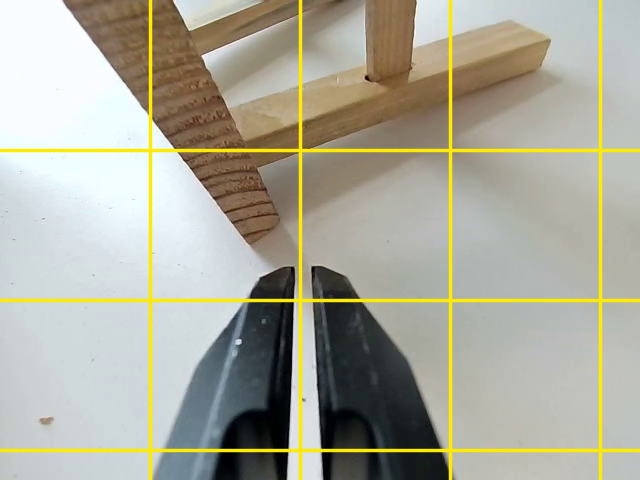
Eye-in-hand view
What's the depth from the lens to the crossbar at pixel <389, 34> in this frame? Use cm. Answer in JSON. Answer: {"value_cm": 15.6}
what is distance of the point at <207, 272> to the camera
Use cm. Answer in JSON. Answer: {"value_cm": 16.3}
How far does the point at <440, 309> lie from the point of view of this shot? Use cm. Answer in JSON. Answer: {"value_cm": 13.4}
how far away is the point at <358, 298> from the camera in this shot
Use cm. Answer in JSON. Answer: {"value_cm": 7.5}
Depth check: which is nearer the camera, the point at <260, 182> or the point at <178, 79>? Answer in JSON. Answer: {"value": "point at <178, 79>"}
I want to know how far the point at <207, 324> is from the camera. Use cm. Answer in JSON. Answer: {"value_cm": 14.9}
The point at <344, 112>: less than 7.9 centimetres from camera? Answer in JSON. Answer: {"value": false}
